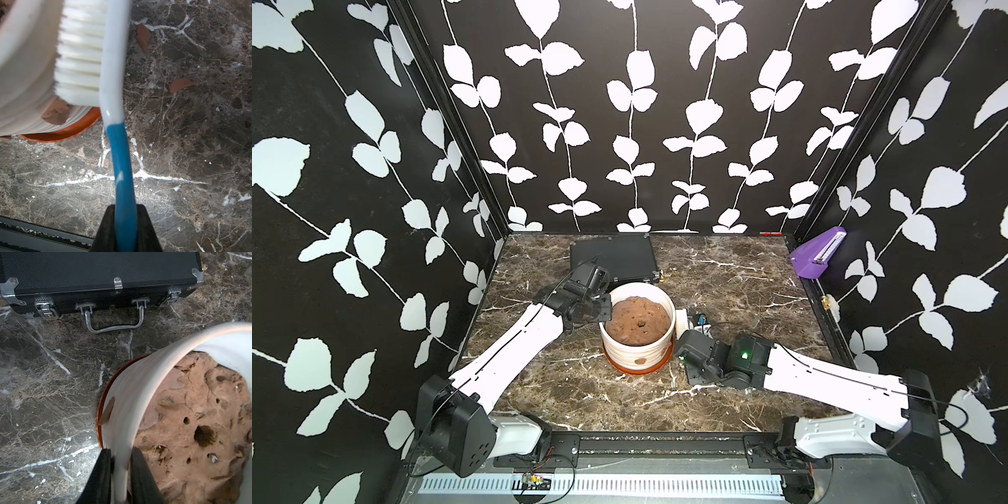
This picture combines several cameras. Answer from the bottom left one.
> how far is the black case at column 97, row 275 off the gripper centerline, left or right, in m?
0.032 m left
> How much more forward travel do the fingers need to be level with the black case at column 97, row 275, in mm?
174 mm
